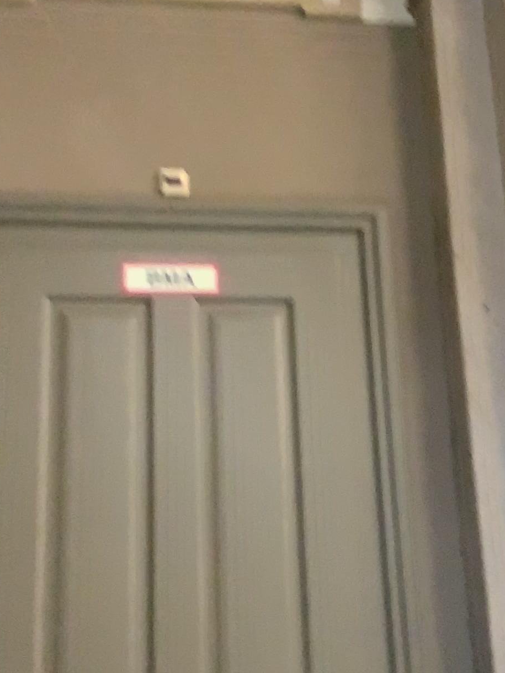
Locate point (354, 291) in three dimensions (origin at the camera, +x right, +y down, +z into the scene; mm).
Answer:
(314, -137, 2741)

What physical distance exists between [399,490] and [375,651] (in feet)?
1.53

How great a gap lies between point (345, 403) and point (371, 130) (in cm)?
101

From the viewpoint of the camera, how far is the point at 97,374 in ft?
8.53

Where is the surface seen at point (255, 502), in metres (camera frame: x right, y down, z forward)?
(0.01, 0.48, 2.53)

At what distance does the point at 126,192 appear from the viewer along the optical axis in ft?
9.42

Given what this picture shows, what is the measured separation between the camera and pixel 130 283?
2681 mm

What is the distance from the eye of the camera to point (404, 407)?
2.71 meters

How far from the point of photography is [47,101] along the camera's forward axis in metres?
2.97

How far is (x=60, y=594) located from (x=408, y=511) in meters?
1.02

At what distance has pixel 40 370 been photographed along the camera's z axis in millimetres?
2576

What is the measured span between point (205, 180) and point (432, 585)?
146 centimetres

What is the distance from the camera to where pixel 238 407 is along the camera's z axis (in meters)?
2.61

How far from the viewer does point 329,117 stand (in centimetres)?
307

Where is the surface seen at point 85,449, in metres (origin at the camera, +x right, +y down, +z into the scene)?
(-0.47, 0.32, 2.53)

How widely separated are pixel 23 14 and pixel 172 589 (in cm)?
195

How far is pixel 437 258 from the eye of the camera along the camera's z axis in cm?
285
